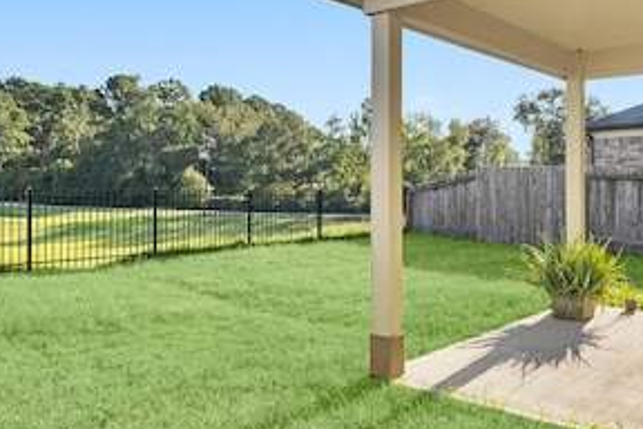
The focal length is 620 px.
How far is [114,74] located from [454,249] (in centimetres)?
3318

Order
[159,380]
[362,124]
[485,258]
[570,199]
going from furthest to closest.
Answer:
1. [362,124]
2. [485,258]
3. [570,199]
4. [159,380]

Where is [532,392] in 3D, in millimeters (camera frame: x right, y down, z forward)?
(1206, 1015, 3712)

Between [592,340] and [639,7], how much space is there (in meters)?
2.49

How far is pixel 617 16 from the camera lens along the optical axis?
15.5 feet

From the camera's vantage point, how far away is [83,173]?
35110 millimetres

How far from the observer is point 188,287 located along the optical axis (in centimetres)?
726

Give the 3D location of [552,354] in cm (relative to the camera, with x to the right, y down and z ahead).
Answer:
(162, 97, 454)

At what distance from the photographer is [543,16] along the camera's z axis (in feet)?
15.4

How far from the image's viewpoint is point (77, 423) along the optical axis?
10.2ft

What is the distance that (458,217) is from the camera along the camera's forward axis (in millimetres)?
12982

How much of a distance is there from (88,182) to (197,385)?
33545 millimetres

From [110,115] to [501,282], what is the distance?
35447 millimetres

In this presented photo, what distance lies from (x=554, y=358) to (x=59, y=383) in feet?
10.7

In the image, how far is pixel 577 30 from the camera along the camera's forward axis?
17.0 ft

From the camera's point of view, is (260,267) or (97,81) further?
(97,81)

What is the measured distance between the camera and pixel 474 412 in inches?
132

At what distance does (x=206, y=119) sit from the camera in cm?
3810

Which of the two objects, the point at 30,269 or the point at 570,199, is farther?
the point at 30,269

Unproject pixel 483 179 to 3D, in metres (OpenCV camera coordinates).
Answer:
(3.16, -0.71, 12.42)

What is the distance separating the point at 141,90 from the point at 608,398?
3652 centimetres

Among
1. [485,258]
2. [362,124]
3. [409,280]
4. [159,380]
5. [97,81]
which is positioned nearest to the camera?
[159,380]

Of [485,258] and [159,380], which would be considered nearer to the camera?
[159,380]
